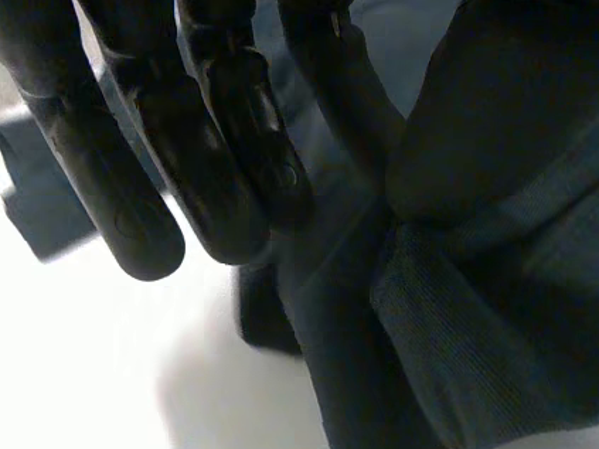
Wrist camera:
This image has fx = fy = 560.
closer to camera: the surface at [43, 374] or the surface at [26, 298]? surface at [43, 374]
how far away is the surface at [43, 374] from the surface at [3, 261]
Report lengths in cm. Just the number. 14.0
Is the distance from the camera to the surface at [16, 421] greater than the distance to the surface at [3, 261]? No.
How far from the camera would you say the surface at [268, 350] is in cm? Just the number. 35.5
